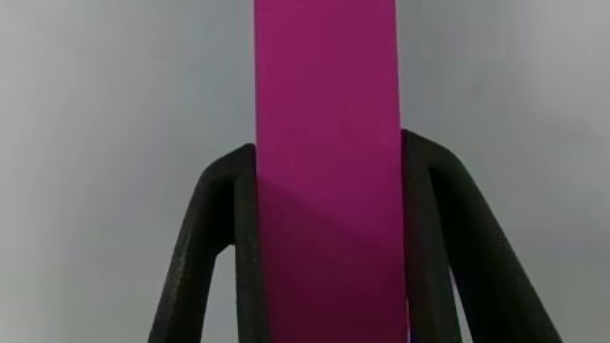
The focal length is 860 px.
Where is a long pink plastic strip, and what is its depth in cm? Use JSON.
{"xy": [326, 53], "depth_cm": 12.0}
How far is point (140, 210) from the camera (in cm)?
15.7
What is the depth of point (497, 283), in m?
0.103
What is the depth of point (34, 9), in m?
0.161
